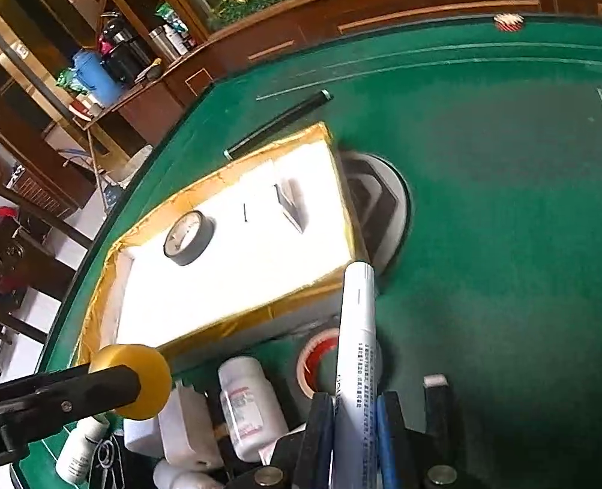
please estimate depth for the spot at pixel (469, 249)
Approximately 22.5 cm
What's the z-distance of the spot at pixel (428, 257) from the camera?
Approximately 23.8 cm
How far is it from the spot at pixel (168, 142) over to the spot at pixel (469, 249)?
Approximately 58.9 cm
